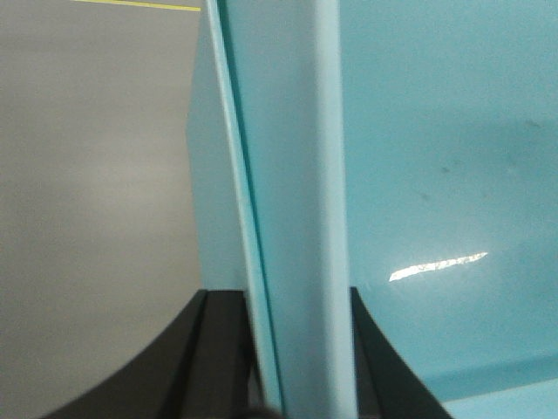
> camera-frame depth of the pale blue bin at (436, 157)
About 206 millimetres.
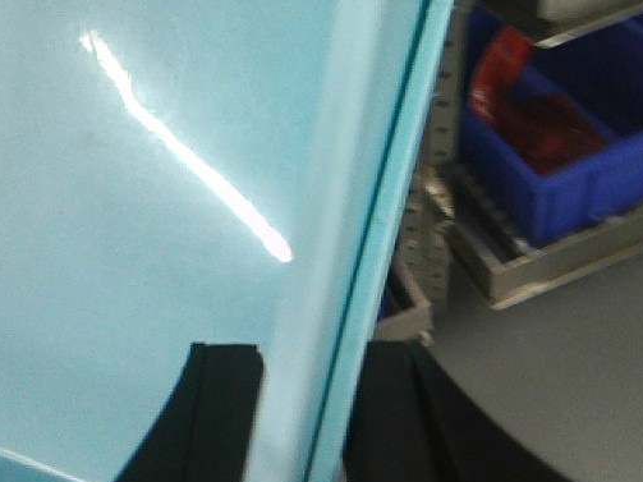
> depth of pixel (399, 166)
About 113 millimetres.
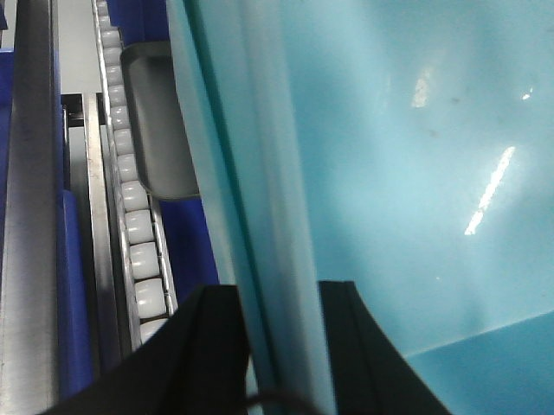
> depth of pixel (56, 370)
About 287 millimetres.
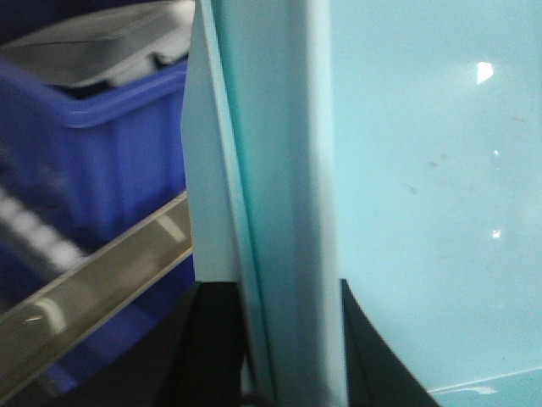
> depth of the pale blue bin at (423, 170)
About 192 millimetres.
